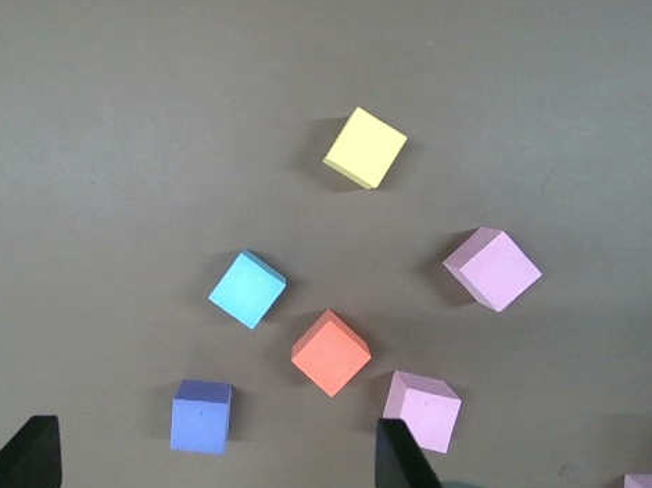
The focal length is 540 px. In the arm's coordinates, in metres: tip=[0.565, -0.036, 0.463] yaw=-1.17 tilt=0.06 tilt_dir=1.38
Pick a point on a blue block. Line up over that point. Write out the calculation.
Blue block: pixel (251, 284)
Going straight down, the gripper lands at: (262, 283)
Error right in the image ≈ -0.011 m
Error up in the image ≈ -0.001 m
Image right, in the arm's axes = (cos(yaw), sin(yaw)) = (cos(-1.17), sin(-1.17)) = (0.390, -0.921)
Image up, in the arm's axes = (-sin(yaw), cos(yaw)) = (0.921, 0.390)
Move = error right * image right + error up * image up = -0.011 * (0.390, -0.921) + (-0.001) * (0.921, 0.390) = (-0.005, 0.010) m
Goal = tip + move = (0.565, -0.036) + (-0.005, 0.010) = (0.560, -0.026) m
Distance to move = sqrt((-0.005)^2 + 0.010^2) = 0.011 m
Lined up before the move (within 0.02 m)? 0.011 < 0.02, so yes
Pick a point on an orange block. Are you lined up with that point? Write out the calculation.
Orange block: pixel (332, 354)
Going straight down, the gripper lands at: (262, 283)
Error right in the image ≈ 0.073 m
Error up in the image ≈ -0.076 m
Image right, in the arm's axes = (cos(yaw), sin(yaw)) = (cos(-1.17), sin(-1.17)) = (0.390, -0.921)
Image up, in the arm's axes = (-sin(yaw), cos(yaw)) = (0.921, 0.390)
Move = error right * image right + error up * image up = 0.073 * (0.390, -0.921) + (-0.076) * (0.921, 0.390) = (-0.042, -0.097) m
Goal = tip + move = (0.565, -0.036) + (-0.042, -0.097) = (0.523, -0.133) m
Distance to move = sqrt((-0.042)^2 + (-0.097)^2) = 0.106 m
Lined up (within 0.02 m)? 0.106 >= 0.02, so no
